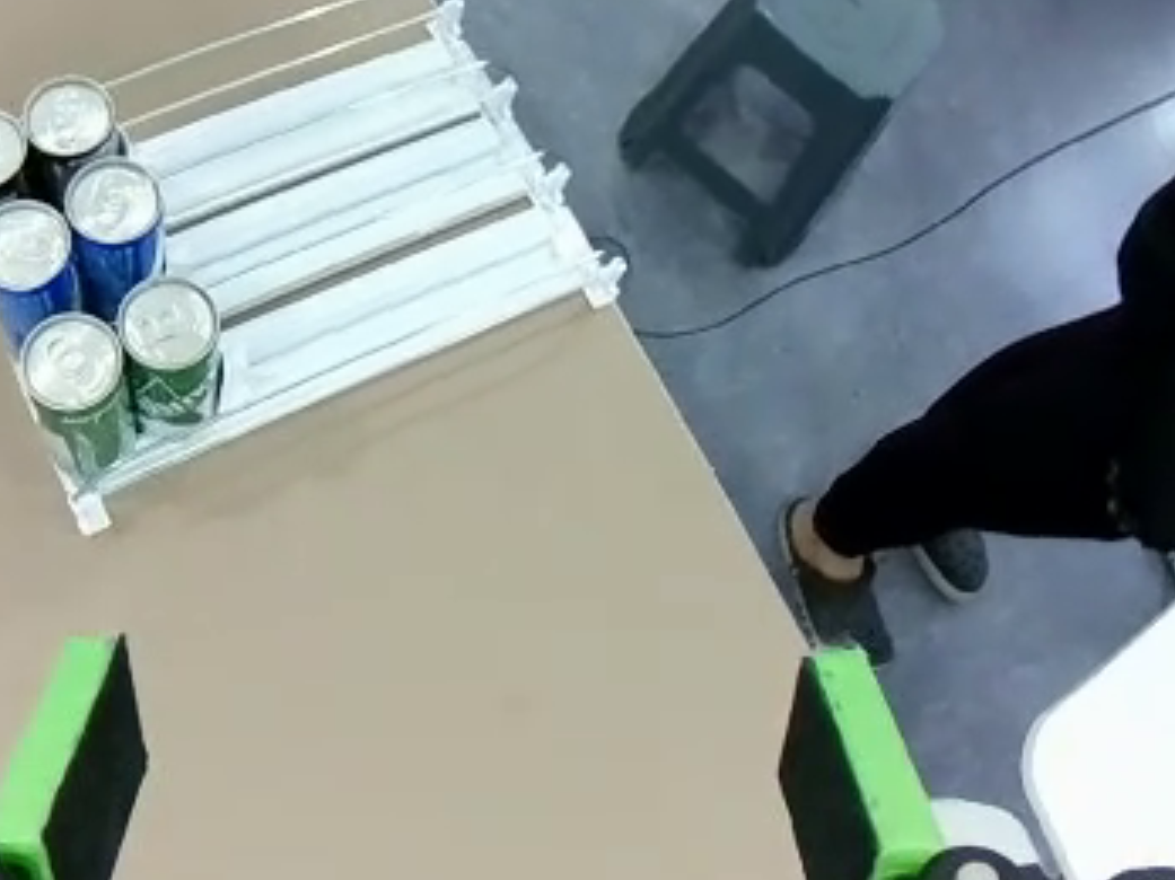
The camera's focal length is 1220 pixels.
Compare the depth of the white rack near 364,218 and the green can near 167,319. Which is farther?
the white rack
From the camera, how far is the blue can near 116,211 (centimetres)?
62.4 centimeters
To grasp the green can near 167,319, what opening width is needed (centimetres)?
4.6 centimeters
